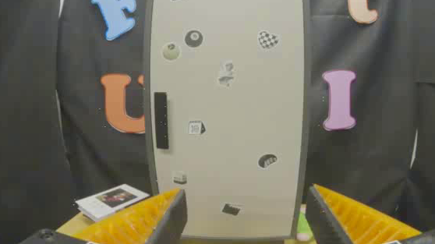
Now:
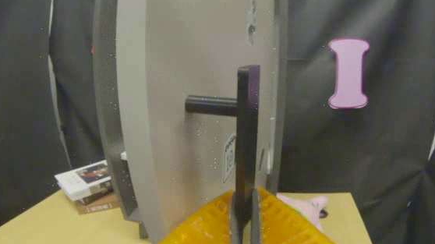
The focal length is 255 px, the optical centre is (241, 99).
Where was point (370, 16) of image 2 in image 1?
[356, 49]
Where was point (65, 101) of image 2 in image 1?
[73, 128]
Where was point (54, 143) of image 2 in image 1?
[62, 170]
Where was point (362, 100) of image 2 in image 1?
[350, 122]
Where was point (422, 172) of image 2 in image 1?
[406, 179]
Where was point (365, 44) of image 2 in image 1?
[352, 74]
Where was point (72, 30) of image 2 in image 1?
[79, 58]
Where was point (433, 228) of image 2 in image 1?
[423, 226]
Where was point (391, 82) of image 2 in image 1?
[375, 104]
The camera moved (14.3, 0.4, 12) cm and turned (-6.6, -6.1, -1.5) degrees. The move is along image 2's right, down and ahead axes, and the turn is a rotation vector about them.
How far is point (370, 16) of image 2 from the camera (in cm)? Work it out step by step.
In image 1: (356, 49)
Lens distortion: too large to triangulate
Estimated depth ≈ 87.1 cm
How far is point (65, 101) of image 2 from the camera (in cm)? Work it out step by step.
In image 1: (73, 128)
Lens distortion: too large to triangulate
Estimated depth ≈ 105.7 cm
